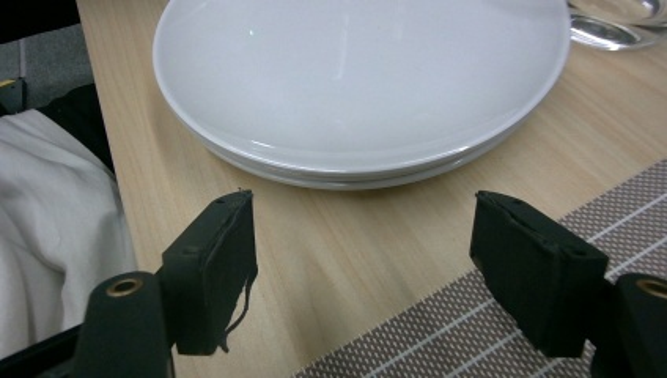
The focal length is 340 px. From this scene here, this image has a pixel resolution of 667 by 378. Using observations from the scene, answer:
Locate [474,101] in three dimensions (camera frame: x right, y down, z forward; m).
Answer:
(0.065, -0.040, 0.157)

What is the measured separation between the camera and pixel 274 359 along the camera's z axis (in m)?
0.120

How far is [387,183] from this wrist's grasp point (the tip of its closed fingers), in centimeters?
2.4

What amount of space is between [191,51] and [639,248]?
0.224 m

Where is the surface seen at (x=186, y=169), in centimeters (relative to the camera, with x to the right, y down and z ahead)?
(-7.1, -0.9, 16.5)

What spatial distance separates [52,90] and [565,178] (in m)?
1.489

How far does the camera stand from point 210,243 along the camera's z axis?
70mm

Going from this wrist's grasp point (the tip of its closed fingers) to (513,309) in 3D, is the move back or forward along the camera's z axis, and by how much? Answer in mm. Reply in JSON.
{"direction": "back", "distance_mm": 32}

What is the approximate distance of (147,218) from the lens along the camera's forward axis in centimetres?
15.3

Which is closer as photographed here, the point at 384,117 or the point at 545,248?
the point at 545,248

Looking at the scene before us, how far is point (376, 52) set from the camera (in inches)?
7.49

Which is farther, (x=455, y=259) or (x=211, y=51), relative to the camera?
(x=211, y=51)

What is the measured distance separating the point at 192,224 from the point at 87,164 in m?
0.204

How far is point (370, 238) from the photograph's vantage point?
0.140 m

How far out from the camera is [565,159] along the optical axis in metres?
0.151

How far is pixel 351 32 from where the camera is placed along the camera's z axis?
0.200m

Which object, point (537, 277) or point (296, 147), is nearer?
point (537, 277)

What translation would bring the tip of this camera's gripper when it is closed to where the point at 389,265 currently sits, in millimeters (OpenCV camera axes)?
(13, 23, 21)

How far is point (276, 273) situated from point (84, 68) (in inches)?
56.77

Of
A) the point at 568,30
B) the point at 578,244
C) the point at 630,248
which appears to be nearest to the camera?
the point at 578,244

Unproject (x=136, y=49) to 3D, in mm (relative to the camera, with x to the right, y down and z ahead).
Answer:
(-125, -88, 216)

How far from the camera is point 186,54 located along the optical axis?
0.600ft

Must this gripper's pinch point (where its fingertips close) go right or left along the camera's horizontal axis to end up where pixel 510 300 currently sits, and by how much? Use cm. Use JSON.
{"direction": "right", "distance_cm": 3.4}

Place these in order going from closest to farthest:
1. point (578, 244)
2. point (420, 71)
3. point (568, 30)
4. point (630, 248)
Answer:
1. point (578, 244)
2. point (630, 248)
3. point (568, 30)
4. point (420, 71)

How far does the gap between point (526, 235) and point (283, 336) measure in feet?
0.291

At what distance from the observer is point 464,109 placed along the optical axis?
156 millimetres

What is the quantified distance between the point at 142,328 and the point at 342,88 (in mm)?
150
